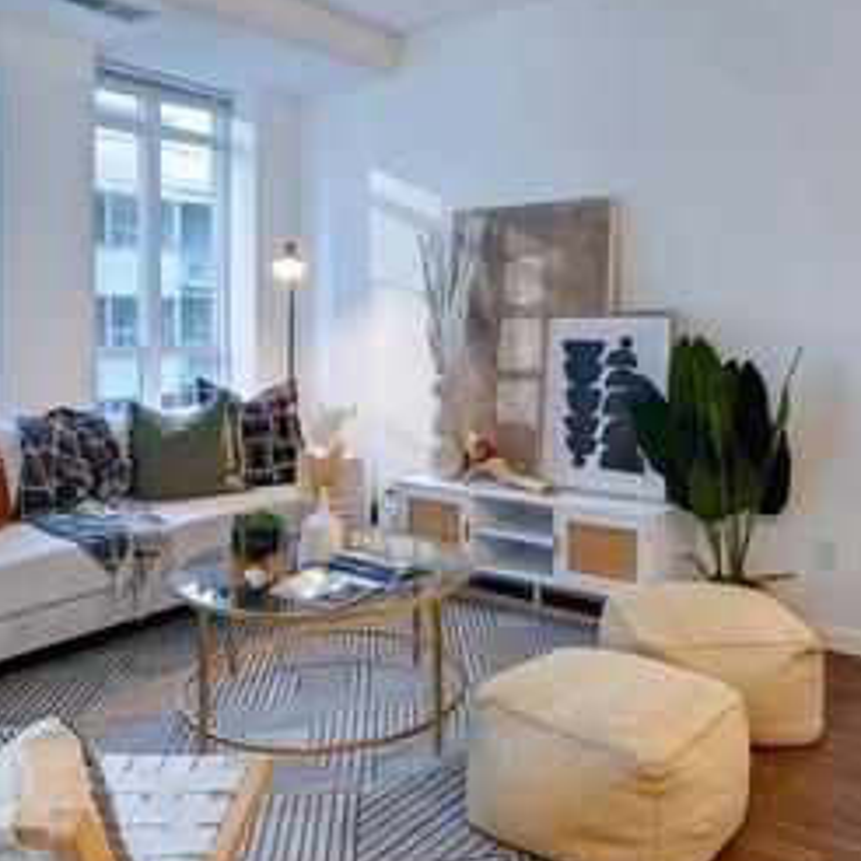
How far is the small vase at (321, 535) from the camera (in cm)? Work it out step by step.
Opposite edges: (326, 498), (318, 565)
Actual size ≈ 21.9 cm
Size in the image = √((326 − 318)² + (565 − 498)²) = 67 px
Focal length ≈ 890 px
Depth = focal length × actual size / size in the image = 890 × 21.9 / 67 = 290.9 cm
